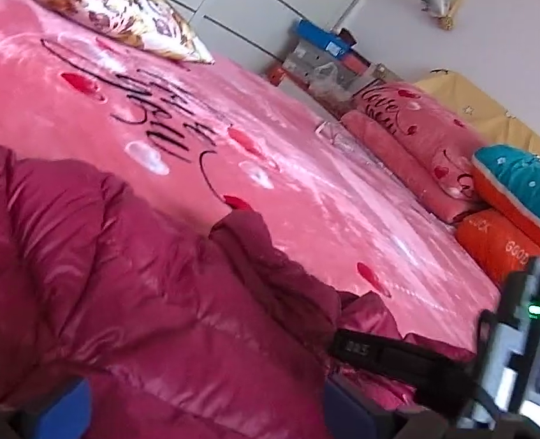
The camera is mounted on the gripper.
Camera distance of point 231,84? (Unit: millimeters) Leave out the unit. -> 1077
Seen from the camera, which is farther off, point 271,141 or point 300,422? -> point 271,141
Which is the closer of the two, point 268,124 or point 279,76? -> point 268,124
